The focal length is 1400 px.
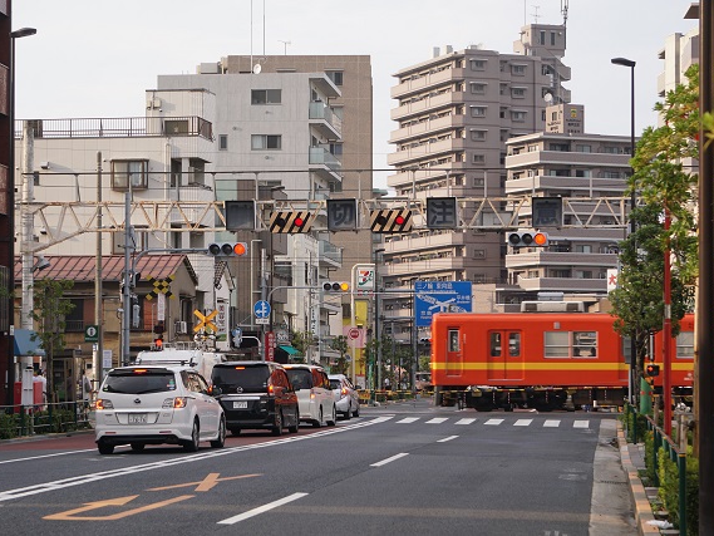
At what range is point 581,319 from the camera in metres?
56.9

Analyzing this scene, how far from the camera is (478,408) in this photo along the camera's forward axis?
5825 cm

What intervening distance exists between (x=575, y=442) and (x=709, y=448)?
21.3 meters

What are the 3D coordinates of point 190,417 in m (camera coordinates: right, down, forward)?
(-3.15, 2.82, 26.31)

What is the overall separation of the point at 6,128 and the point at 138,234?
110 ft

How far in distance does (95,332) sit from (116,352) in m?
27.3

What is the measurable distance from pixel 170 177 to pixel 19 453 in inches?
2109

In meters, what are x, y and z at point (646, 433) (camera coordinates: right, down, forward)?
(4.44, 2.54, 21.41)

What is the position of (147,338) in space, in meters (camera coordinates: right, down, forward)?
(-10.58, 3.55, 70.37)

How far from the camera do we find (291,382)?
3914 cm

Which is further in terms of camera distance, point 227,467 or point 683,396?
point 683,396

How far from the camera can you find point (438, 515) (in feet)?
50.1

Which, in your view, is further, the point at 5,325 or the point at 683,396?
the point at 683,396

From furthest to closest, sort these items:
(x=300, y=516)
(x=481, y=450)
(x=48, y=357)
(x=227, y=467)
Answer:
(x=48, y=357), (x=481, y=450), (x=227, y=467), (x=300, y=516)

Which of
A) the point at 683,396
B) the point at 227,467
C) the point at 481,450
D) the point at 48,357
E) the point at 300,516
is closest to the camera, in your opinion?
the point at 300,516

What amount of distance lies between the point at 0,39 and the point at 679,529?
36.5 metres

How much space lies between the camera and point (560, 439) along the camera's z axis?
110 ft

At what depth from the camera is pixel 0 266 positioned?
43.1 meters

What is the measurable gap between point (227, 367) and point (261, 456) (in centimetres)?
834

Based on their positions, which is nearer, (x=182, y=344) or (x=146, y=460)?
(x=146, y=460)

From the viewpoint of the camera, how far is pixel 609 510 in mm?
16724

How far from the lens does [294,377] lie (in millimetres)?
39739

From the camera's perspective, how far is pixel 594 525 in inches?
588
